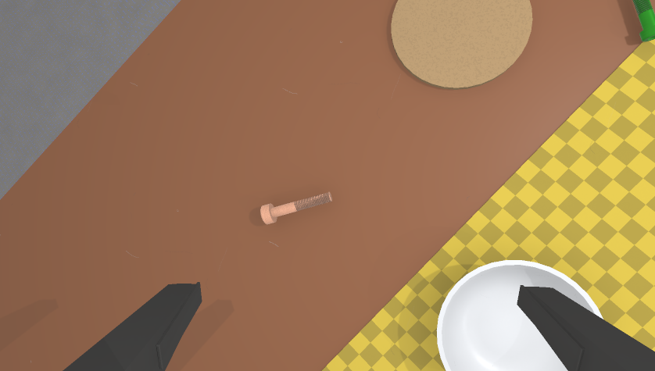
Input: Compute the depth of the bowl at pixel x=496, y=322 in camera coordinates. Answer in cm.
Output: ~23.9 cm.
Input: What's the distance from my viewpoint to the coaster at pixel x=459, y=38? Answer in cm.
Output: ~26.0 cm.
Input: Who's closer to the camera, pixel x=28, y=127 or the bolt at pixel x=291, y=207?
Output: The bolt at pixel x=291, y=207.
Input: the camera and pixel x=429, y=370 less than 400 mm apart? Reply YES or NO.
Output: YES.
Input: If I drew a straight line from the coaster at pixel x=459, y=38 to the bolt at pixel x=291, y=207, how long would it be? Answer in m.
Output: ~0.177 m.
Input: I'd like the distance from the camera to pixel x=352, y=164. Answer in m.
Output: ~0.272 m.
